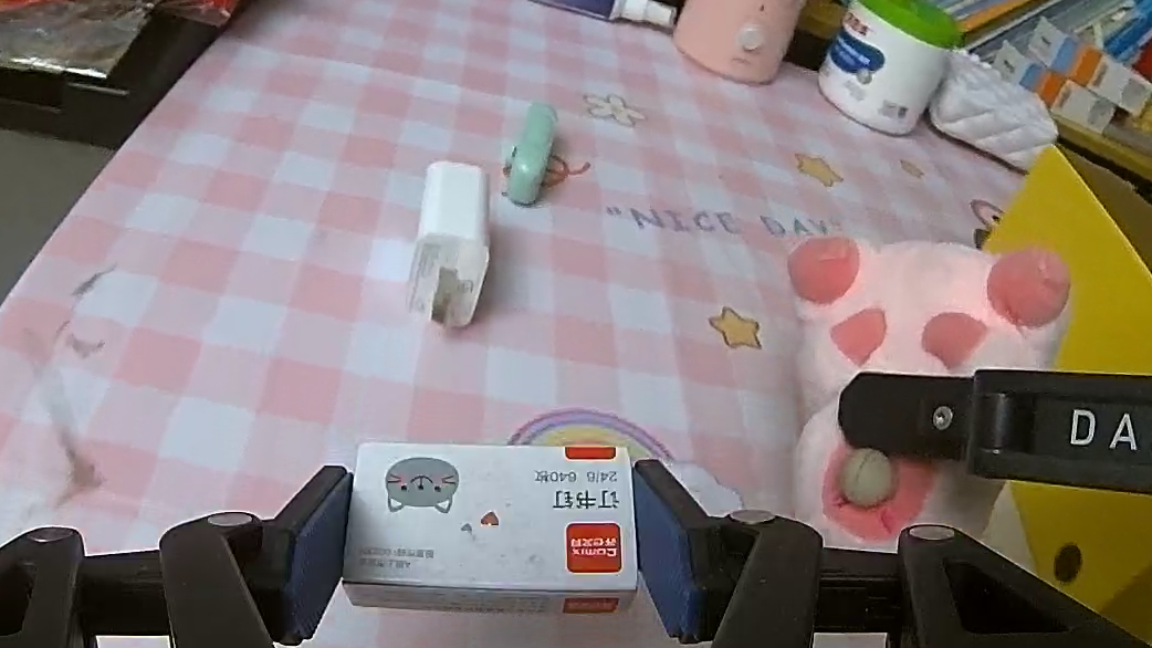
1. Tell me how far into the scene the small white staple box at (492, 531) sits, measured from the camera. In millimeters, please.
~134 millimeters
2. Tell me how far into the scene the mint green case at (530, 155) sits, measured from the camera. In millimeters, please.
~395 millimeters
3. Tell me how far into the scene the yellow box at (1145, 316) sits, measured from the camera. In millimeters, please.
~265 millimeters
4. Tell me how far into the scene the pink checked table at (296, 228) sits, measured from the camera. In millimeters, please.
~350 millimeters
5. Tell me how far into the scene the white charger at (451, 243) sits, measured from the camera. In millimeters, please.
~302 millimeters
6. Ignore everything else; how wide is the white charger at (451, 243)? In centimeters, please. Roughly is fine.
~3 centimeters
